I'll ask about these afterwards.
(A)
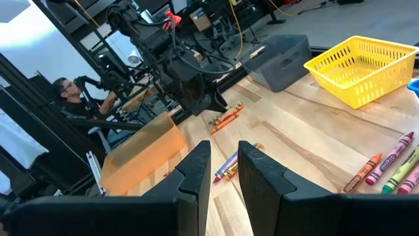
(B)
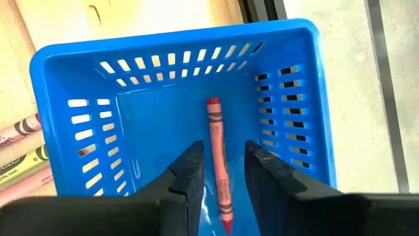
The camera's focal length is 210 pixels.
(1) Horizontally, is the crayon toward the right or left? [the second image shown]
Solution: left
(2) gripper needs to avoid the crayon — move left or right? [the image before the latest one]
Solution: left
